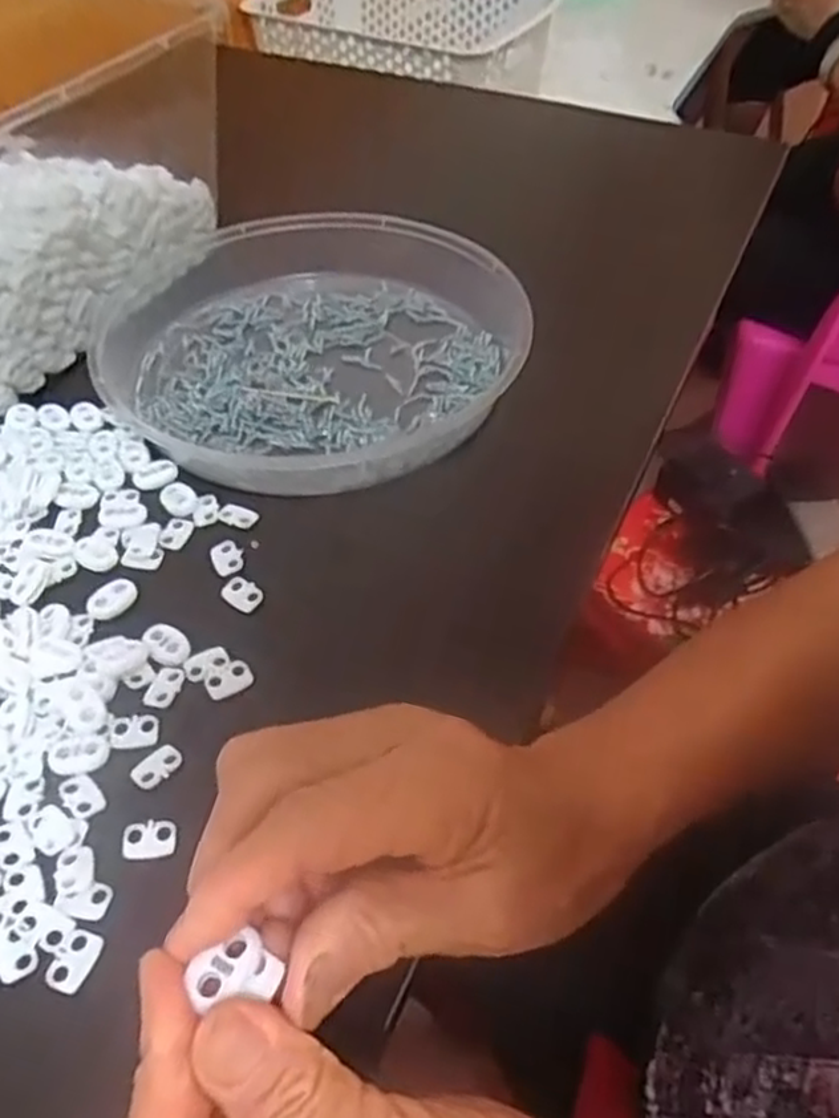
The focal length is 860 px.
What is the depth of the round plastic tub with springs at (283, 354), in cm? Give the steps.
Edges: (89, 349), (531, 349)
Real size ≈ 25.1 cm
Size in the image = 531 − 89 = 442 px
Distance = focal length × real size ÷ size in the image = 860 × 25.1 ÷ 442 = 48.8 cm
